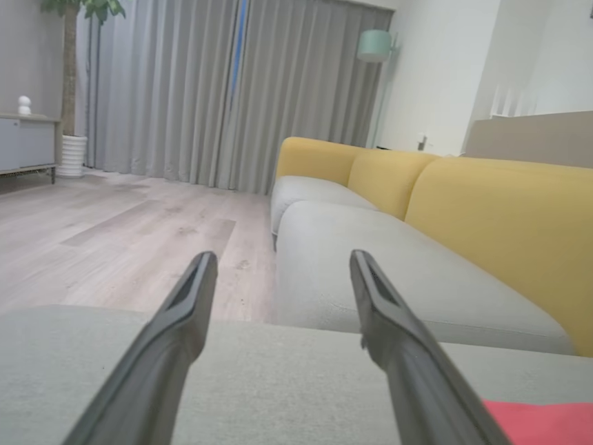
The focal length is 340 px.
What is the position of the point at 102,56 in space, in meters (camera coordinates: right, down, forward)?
(-1.929, -1.656, 3.262)

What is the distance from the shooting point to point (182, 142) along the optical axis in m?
3.520

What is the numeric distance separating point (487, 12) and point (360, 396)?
7.139ft

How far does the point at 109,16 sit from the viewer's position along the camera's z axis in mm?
3173

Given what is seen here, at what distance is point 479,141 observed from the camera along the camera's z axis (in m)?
1.754

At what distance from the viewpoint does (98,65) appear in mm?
3273

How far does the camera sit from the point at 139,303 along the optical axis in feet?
3.593

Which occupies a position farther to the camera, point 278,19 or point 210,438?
point 278,19

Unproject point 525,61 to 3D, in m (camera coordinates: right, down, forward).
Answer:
(1.178, -0.830, 1.779)

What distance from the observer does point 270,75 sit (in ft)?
11.358

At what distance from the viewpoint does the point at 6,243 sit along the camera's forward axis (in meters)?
1.339

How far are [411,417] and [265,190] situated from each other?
12.005 feet

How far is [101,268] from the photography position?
1295mm

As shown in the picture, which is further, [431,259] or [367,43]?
[367,43]

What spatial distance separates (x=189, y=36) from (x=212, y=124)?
85.5cm

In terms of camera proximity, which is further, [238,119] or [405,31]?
[238,119]

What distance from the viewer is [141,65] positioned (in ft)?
10.905

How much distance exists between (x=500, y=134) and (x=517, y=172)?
64.9cm

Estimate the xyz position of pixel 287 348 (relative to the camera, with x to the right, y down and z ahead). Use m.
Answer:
(-0.010, 0.146, 0.386)

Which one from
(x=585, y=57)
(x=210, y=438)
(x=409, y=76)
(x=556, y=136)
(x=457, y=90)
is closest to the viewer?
(x=210, y=438)

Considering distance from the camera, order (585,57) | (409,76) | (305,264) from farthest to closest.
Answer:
(409,76) → (585,57) → (305,264)

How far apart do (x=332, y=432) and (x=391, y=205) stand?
1.651 meters

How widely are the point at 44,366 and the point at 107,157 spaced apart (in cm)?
371.6
